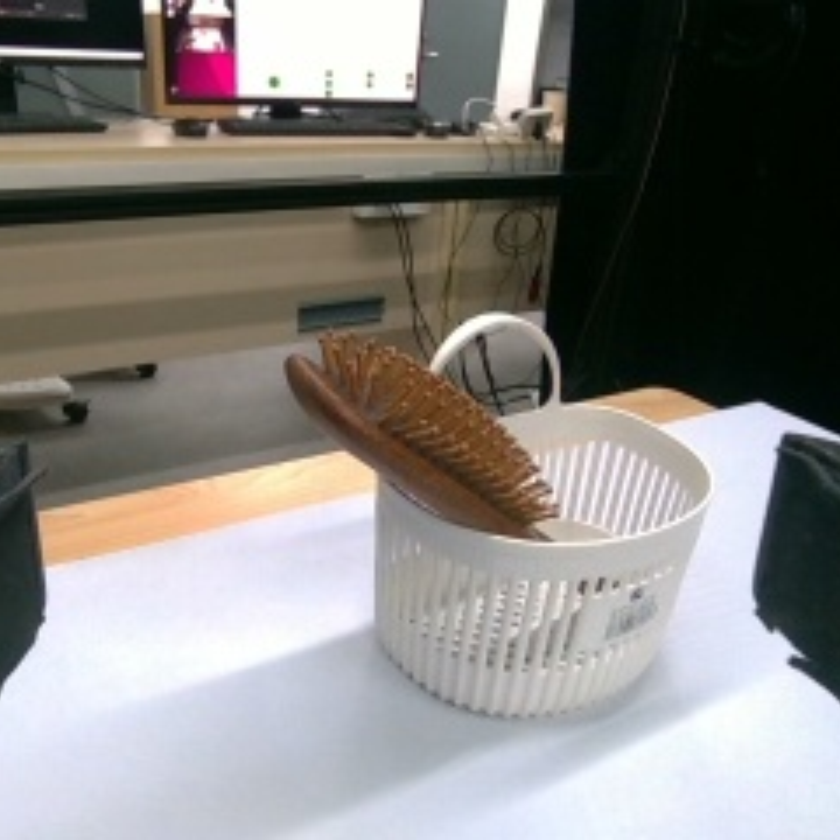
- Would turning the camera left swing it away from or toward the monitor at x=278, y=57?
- toward
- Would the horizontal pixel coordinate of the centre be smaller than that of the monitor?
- no
